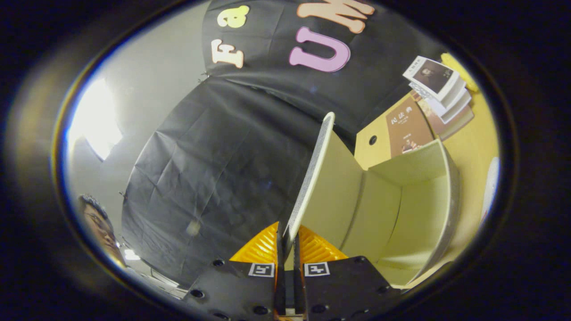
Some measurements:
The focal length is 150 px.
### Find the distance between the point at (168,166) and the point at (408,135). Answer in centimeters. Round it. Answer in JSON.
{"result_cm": 125}

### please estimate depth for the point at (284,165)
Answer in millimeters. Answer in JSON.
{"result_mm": 818}

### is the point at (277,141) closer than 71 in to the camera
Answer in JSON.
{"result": true}

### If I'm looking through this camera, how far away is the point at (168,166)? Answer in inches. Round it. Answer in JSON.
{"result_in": 29}

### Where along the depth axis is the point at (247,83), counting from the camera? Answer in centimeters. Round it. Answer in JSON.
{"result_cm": 93}

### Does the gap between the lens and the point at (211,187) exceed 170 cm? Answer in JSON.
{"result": false}

